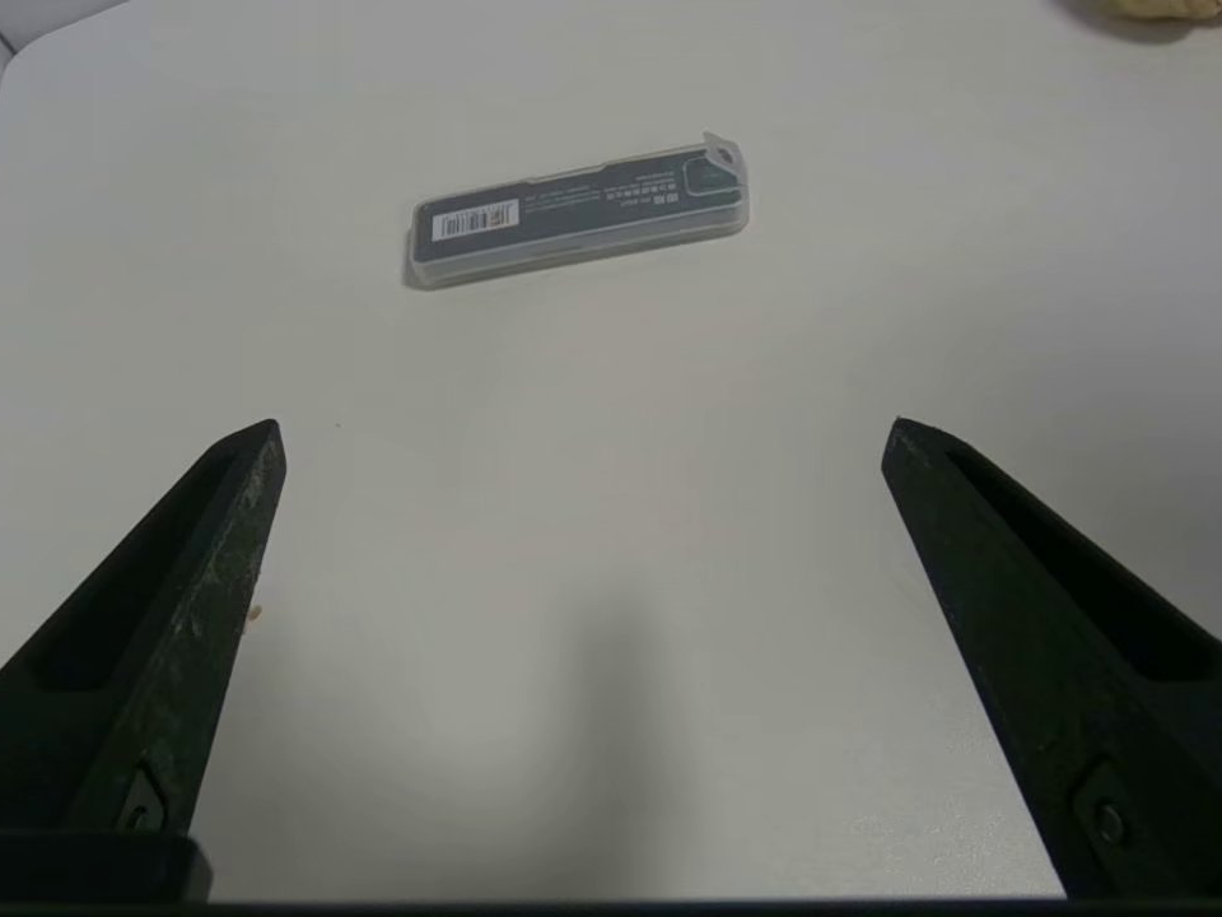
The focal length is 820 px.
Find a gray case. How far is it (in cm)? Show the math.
Pixel: (577, 210)
Opposite edges: (405, 241), (747, 178)
Span in the image = √((747 - 405)² + (241 - 178)²) = 348 px
Real span ≈ 12.8 cm
Depth = focal length × real span / span in the image = 820 × 12.8 / 348 = 30.2 cm
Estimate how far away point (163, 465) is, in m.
0.318
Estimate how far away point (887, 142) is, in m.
0.298
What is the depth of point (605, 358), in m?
0.286
